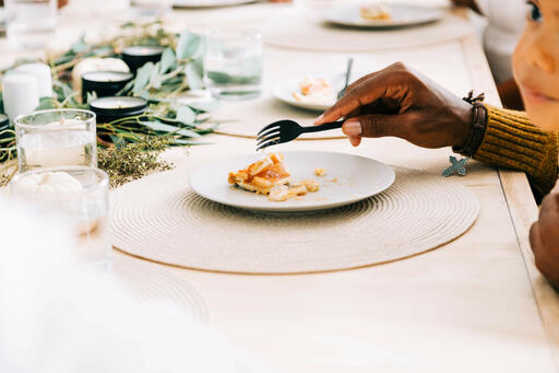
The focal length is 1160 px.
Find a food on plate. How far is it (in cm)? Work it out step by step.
Pixel: (271, 179)
Opposite edges: (230, 172), (318, 188)
Span in the image = √((318 - 230)² + (188 - 172)²) = 89 px
Physical span ≈ 9.4 cm
Distance from the camera = focal length · physical span / span in the image = 1160 · 9.4 / 89 = 122.5 cm
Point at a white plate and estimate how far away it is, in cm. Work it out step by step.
Pixel: (301, 168)
Opposite edges: (192, 186), (393, 177)
Span in the image = √((393 - 192)² + (186 - 177)²) = 201 px
Physical span ≈ 21.7 cm
Distance from the camera = focal length · physical span / span in the image = 1160 · 21.7 / 201 = 125.2 cm
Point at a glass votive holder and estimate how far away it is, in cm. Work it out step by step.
Pixel: (71, 204)
Opposite edges: (32, 170), (109, 237)
Span in the image = √((109 - 32)² + (237 - 170)²) = 102 px
Physical span ≈ 9.1 cm
Distance from the camera = focal length · physical span / span in the image = 1160 · 9.1 / 102 = 103.5 cm
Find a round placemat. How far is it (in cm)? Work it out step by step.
Pixel: (288, 236)
Opposite edges: (115, 230), (472, 223)
Span in the image = √((472 - 115)² + (230 - 223)²) = 357 px
Physical span ≈ 35.5 cm
Distance from the camera = focal length · physical span / span in the image = 1160 · 35.5 / 357 = 115.4 cm
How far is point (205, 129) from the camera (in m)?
1.50
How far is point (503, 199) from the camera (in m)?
1.23
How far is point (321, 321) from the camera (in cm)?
98.8
